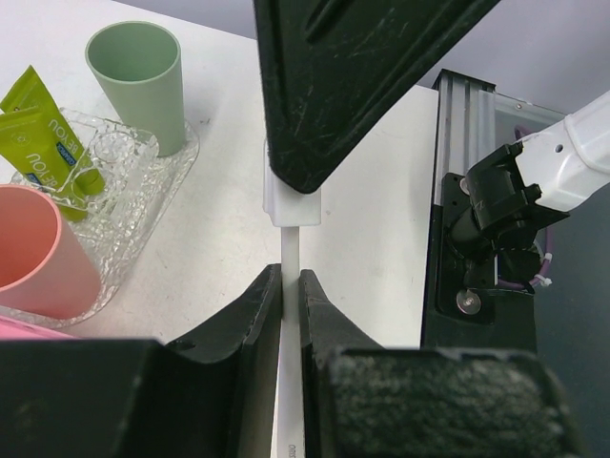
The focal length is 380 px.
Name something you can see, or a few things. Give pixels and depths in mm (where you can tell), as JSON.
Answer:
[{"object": "green cup", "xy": [138, 80]}, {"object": "clear bumpy tray", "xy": [157, 182]}, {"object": "thin white toothbrush", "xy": [291, 334]}, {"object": "pink cup", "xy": [33, 252], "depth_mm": 344}, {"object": "black base rail", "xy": [477, 287], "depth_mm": 436}]

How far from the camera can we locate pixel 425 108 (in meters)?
0.569

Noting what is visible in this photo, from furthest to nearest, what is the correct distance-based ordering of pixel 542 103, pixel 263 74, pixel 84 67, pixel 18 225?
pixel 542 103 → pixel 84 67 → pixel 18 225 → pixel 263 74

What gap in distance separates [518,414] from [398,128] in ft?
1.809

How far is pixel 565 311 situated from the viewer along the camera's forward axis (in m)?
0.453

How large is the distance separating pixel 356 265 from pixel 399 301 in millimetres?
63

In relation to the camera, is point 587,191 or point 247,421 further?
point 587,191

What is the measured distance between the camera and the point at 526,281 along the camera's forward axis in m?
0.456

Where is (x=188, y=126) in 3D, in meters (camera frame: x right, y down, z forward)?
(-0.150, -0.140, 0.489)

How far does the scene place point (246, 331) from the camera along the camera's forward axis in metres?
0.083

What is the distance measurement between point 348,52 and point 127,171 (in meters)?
0.417

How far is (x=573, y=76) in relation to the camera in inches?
22.18

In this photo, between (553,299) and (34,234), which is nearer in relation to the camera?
(34,234)

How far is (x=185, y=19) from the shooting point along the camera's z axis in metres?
0.611

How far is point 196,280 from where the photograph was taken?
0.404m

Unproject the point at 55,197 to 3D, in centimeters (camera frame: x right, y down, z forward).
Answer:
(-23.5, -3.3, 35.2)

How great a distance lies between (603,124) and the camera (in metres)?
0.280

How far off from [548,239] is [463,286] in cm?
15.8
